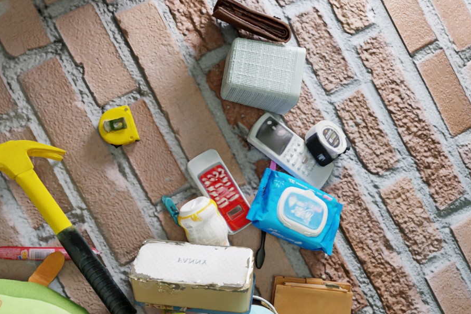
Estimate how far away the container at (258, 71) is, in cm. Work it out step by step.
Edge pixels: (224, 69), (301, 82)
Actual size: about 12.3 cm
Size in the image = sqrt((301 - 224)^2 + (82 - 69)^2) = 78 px
Focal length: about 480 px
Depth = focal length * actual size / size in the image = 480 * 12.3 / 78 = 75.7 cm
